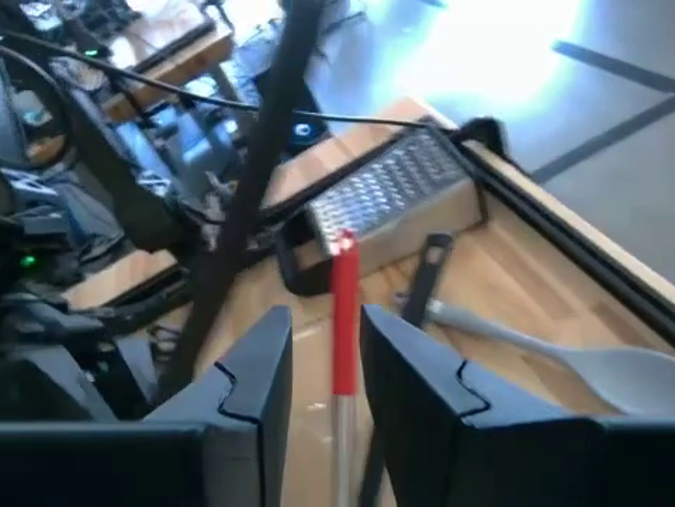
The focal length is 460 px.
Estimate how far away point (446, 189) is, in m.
0.477
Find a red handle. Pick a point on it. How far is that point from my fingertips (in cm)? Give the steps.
Where the fingertips would meet: at (335, 328), depth ≈ 10.9 cm
Red handle: at (346, 247), depth ≈ 37.6 cm
Forward = object depth - fingertip depth = 37.6 - 10.9 = 26.7 cm
Right of the fingertips ≈ 3.5 cm
Down from the fingertips ≈ -2.1 cm
Distance = sqrt(forward^2 + right^2 + down^2) = sqrt(26.7^2 + 3.5^2 + (-2.1)^2) = 27.0 cm
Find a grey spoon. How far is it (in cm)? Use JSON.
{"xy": [650, 385], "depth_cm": 33.0}
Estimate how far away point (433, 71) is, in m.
2.399
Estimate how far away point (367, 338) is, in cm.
10.0
